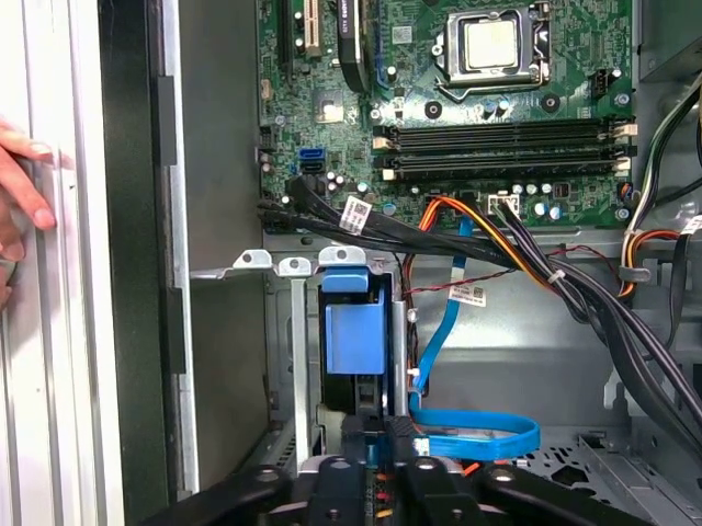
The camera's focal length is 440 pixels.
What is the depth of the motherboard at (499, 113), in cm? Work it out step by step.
Real size ≈ 24.6 cm
Endpoints: (260, 113), (633, 113)
Apparent size = 633 - 260 = 373 px
Distance = focal length · real size / apparent size = 440 · 24.6 / 373 = 29.0 cm
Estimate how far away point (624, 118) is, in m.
0.266
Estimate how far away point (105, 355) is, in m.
0.351
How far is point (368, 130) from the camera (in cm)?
29.7
